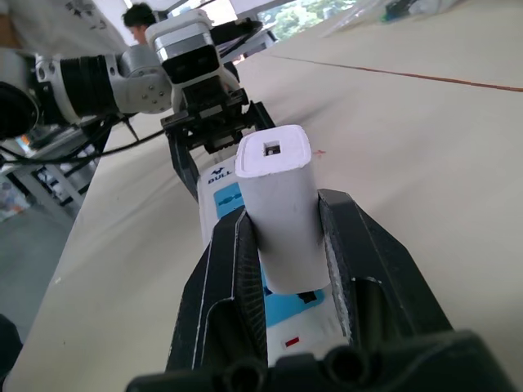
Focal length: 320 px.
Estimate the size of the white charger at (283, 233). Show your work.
Actual size: about 5.4 cm
Edges: (268, 129), (293, 293)
Size in pixels = sqrt((293 - 268)^2 + (293 - 129)^2) = 166 px
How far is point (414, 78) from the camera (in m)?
0.305
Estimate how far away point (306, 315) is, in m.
0.114
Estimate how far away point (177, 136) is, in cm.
25.6
